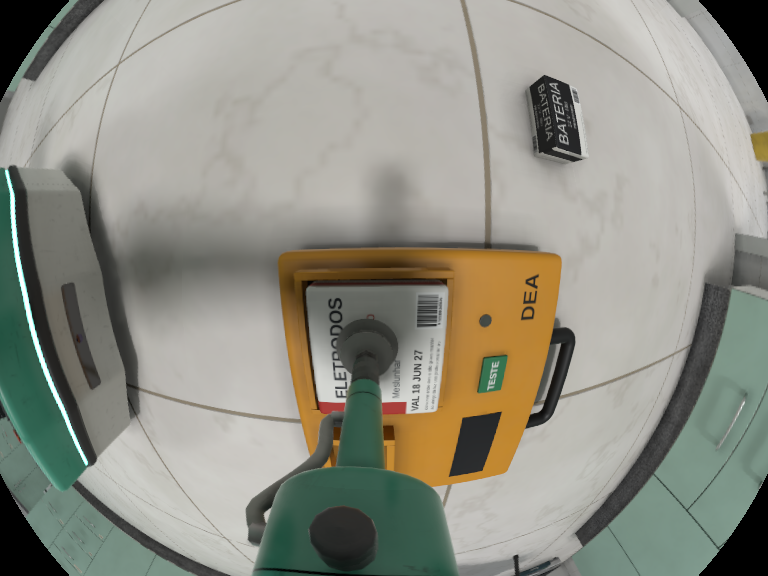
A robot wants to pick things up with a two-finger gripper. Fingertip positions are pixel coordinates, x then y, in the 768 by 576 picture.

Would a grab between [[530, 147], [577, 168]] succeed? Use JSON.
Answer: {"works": true}

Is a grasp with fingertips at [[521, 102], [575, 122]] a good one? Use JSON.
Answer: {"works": true}

